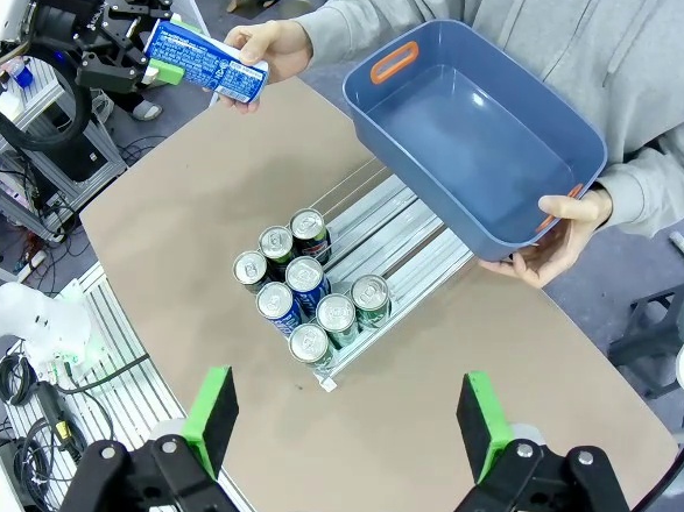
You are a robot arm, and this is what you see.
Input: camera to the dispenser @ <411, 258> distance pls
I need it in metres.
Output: about 0.70 m
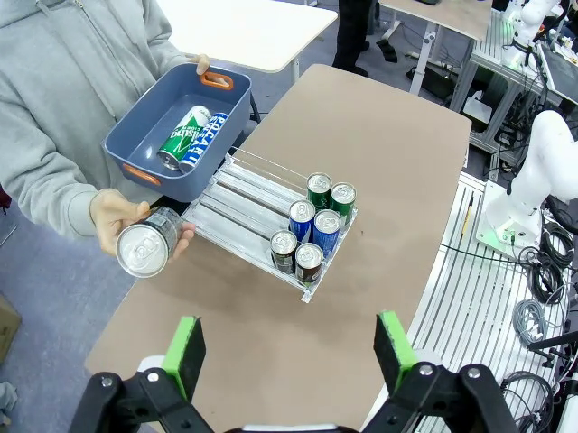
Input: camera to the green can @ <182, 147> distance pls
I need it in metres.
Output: about 0.59 m
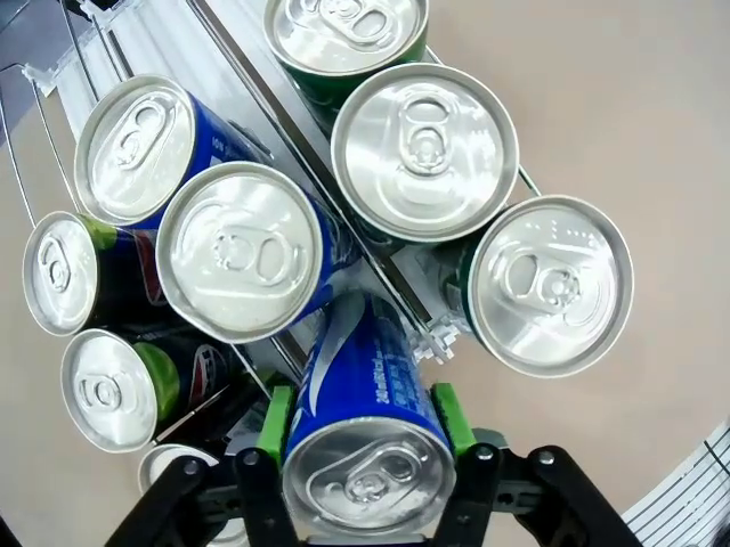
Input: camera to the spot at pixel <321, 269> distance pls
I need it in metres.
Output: about 0.12 m
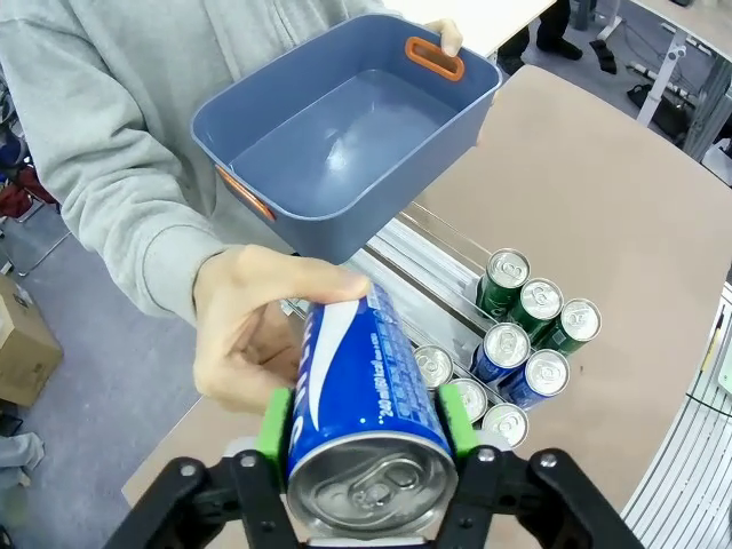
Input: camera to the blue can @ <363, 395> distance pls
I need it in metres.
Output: about 0.11 m
